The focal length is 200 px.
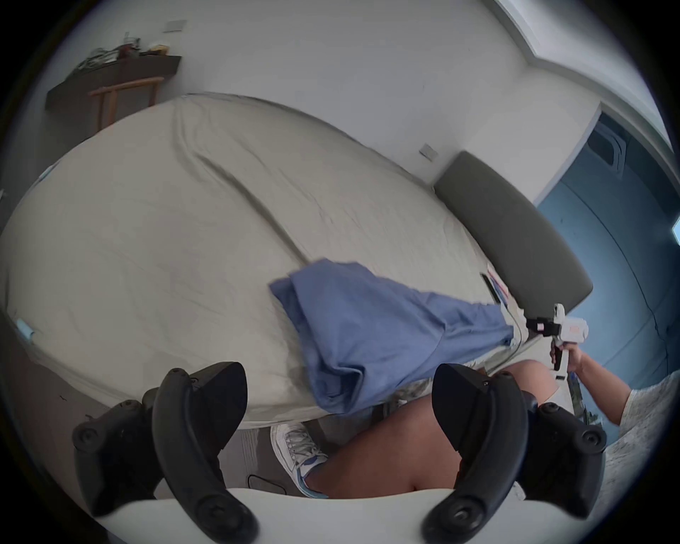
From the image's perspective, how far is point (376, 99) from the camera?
1.039m

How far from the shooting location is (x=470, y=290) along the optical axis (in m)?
0.577

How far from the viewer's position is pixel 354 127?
1.200 metres

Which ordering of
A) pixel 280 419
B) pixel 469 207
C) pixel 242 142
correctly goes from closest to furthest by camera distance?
pixel 280 419 < pixel 242 142 < pixel 469 207

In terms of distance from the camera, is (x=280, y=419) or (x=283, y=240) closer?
(x=280, y=419)

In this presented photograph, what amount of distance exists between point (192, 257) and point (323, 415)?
23.4 centimetres

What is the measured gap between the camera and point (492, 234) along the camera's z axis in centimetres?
109.4

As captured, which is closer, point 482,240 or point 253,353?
point 253,353

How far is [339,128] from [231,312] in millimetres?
1467

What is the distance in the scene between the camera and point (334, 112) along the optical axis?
3.580 feet

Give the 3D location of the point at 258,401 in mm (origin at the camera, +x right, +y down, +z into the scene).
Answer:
(-74, 117, 149)

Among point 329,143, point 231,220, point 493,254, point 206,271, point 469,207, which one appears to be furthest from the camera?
point 469,207

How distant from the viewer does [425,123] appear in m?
1.192

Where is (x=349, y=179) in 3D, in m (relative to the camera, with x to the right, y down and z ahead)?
(0.030, -0.305, 0.610)

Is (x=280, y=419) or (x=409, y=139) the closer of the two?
(x=280, y=419)

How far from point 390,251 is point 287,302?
28.5 centimetres

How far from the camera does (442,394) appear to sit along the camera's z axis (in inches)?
3.09

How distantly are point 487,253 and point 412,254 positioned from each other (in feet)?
3.389

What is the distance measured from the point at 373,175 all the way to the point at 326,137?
0.360 metres

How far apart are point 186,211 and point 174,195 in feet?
0.155

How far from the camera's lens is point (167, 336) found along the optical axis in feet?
0.448

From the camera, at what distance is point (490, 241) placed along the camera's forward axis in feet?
3.645

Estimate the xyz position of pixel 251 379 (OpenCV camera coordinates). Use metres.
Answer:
(-0.082, 0.099, 0.159)
